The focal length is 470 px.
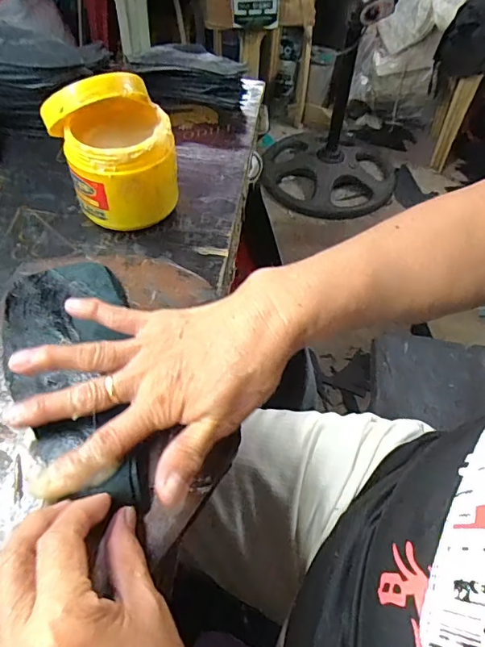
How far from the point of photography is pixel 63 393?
28.9cm

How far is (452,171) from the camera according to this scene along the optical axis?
1706mm

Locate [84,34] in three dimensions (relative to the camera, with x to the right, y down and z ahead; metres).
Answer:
(-0.561, -1.028, 1.688)

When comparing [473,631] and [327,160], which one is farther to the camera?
[327,160]

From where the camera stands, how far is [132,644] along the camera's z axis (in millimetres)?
198

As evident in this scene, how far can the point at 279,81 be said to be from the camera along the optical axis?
79.31 inches

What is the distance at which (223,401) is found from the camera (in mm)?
272

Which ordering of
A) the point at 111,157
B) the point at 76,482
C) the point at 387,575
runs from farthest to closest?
the point at 111,157 → the point at 76,482 → the point at 387,575

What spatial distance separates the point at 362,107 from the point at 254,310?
5.825 ft

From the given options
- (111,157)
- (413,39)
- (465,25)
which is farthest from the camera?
(413,39)

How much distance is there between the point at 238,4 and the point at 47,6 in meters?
0.83

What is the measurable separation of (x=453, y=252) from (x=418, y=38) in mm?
1707

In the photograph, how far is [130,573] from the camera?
0.23m

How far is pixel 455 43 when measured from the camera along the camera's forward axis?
144.1 cm

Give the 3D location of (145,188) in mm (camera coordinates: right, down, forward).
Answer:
(-85, -118, 413)

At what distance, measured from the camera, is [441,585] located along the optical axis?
0.20 metres

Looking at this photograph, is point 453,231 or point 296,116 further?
point 296,116

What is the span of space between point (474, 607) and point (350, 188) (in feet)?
5.21

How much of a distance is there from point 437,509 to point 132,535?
6.30 inches

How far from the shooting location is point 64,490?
0.27 m

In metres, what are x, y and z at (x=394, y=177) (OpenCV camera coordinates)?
(0.537, -0.517, 1.677)

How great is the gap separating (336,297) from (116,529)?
181 mm
